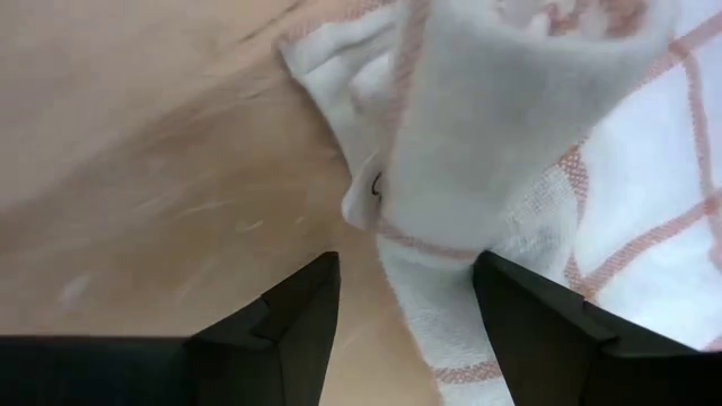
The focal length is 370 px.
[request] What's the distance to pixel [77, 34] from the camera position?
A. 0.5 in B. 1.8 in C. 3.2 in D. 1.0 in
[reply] C
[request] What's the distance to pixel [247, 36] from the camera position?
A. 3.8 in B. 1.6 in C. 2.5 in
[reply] A
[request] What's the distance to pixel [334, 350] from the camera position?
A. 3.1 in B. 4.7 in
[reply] B
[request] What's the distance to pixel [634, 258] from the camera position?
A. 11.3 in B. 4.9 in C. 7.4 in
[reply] B
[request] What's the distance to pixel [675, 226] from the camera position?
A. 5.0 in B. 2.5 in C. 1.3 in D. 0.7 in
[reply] A
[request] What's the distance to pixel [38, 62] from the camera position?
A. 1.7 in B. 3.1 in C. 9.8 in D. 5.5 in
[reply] B
